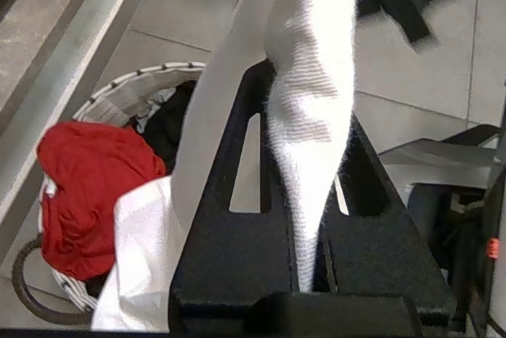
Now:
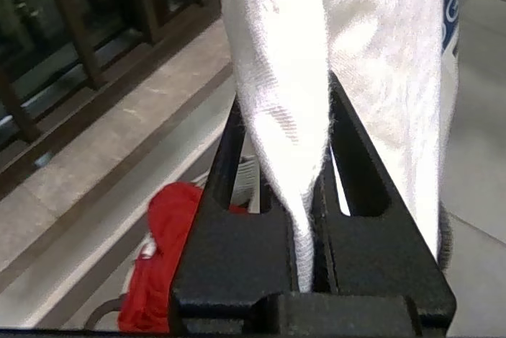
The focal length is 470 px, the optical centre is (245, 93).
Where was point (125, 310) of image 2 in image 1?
[46, 244]
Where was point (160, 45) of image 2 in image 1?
out of view
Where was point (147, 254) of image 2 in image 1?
[50, 193]
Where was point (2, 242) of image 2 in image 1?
out of view
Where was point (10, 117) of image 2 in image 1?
out of view
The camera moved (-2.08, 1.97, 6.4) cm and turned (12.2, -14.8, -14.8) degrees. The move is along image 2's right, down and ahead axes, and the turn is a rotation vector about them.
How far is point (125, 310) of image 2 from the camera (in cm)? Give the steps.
Match in image 1: (46, 244)
Lens distortion: small
Without the rotation = (46, 244) rotated by (-12.2, 14.8, 14.8) degrees = (123, 302)
Disparity in y = 302 - 310 = -8 px, too small to triangulate
Depth by eye ≈ 54.8 cm
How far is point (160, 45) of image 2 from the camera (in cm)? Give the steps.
Match in image 1: out of view, so can't triangulate
Depth by eye ≈ 82.6 cm
